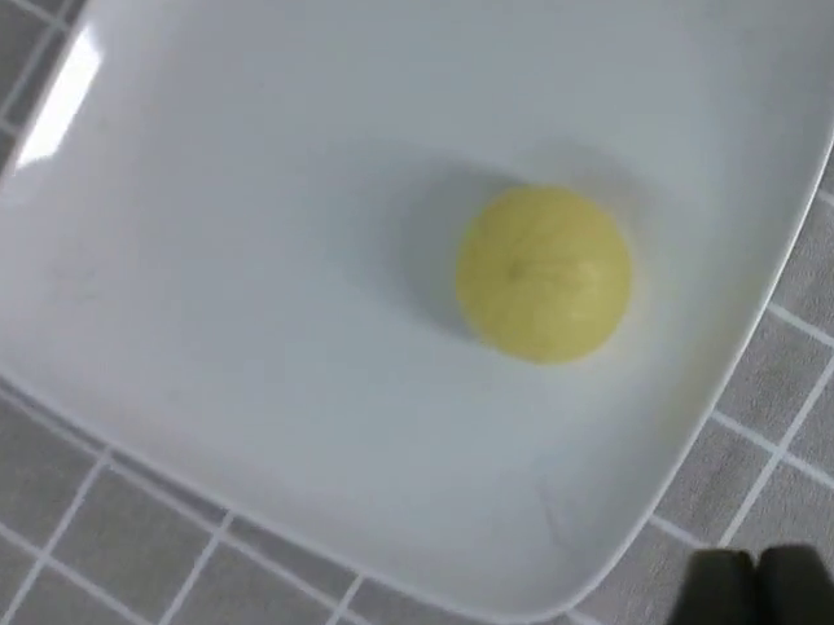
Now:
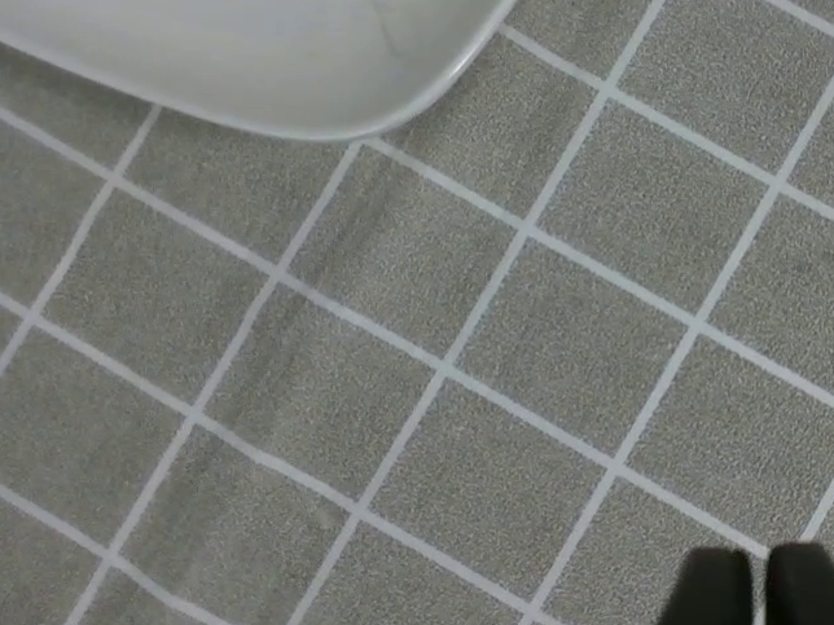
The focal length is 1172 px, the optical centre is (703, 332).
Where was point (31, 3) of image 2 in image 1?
[284, 479]
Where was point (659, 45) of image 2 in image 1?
[758, 523]
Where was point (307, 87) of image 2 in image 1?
[492, 560]
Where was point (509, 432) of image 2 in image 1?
out of view
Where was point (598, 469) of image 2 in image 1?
out of view
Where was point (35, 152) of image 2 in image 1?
[282, 585]
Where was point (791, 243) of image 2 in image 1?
out of view
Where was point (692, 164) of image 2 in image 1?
hidden
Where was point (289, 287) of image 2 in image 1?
out of view
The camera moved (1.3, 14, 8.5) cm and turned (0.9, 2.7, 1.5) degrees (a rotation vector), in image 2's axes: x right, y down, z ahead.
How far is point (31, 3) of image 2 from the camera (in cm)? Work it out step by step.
Match in image 1: (284, 479)
Lens distortion: small
Without the rotation = (284, 479) rotated by (-0.9, -2.7, -1.5) degrees = (224, 512)
Shift in y = 512 - 3 = 509 px
Pixels from centre = 512 - 332 = 180 px
Depth = (focal length * move down - pixels from centre * move ahead) / shift = (1172 * 14 - 180 * 8.5) / 509 = (16408 - 1530) / 509 = 14878 / 509 = 29.2 cm
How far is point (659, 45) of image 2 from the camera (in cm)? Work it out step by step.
Match in image 1: (758, 523)
Lens distortion: small
Without the rotation = (758, 523) rotated by (-0.9, -2.7, -1.5) degrees = (708, 541)
Shift in y = 541 - 45 = 496 px
Pixels from centre = 541 - 332 = 209 px
Depth = (focal length * move down - pixels from centre * move ahead) / shift = (1172 * 14 - 209 * 8.5) / 496 = (16408 - 1776.5) / 496 = 14631.5 / 496 = 29.5 cm
